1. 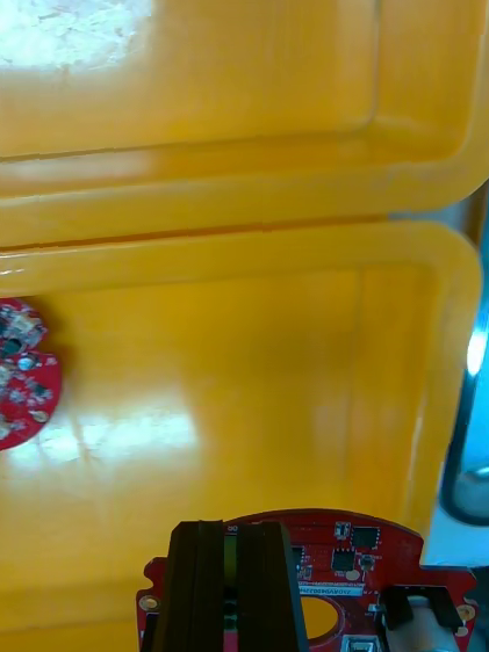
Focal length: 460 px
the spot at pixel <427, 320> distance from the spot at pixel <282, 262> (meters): 0.060
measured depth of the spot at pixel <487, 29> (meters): 0.121
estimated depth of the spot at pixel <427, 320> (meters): 0.164
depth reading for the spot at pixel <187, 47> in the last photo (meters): 0.171
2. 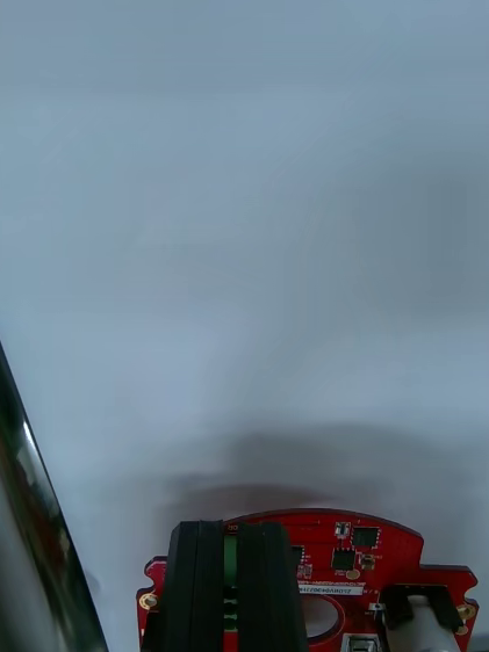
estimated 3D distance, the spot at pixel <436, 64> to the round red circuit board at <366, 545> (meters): 0.119
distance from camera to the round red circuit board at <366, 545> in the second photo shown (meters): 0.127
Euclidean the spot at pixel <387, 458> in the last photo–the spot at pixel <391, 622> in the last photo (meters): 0.046
